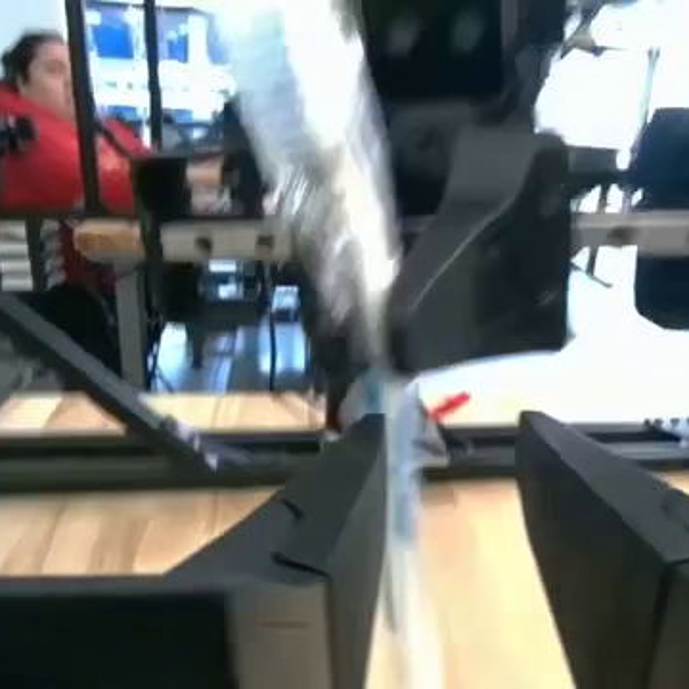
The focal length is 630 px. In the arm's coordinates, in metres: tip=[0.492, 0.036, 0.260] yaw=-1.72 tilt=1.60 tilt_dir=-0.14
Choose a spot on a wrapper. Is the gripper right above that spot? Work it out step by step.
Wrapper: at (322, 173)
Where the gripper would land: below the picture
Error right in the picture ≈ -0.025 m
Error up in the picture ≈ 0.005 m
Picture right, in the arm's axes = (cos(yaw), sin(yaw)) = (cos(-1.72), sin(-1.72)) = (-0.149, -0.989)
Picture up, in the arm's axes = (-sin(yaw), cos(yaw)) = (0.989, -0.149)
Move = error right * picture right + error up * picture up = -0.025 * (-0.149, -0.989) + 0.005 * (0.989, -0.149) = (0.009, 0.024) m
Target = tip + move = (0.492, 0.036) + (0.009, 0.024) = (0.501, 0.060) m
Distance to move = sqrt(0.009^2 + 0.024^2) = 0.026 m
Lined up (within 0.02 m)? 0.026 >= 0.02, so no
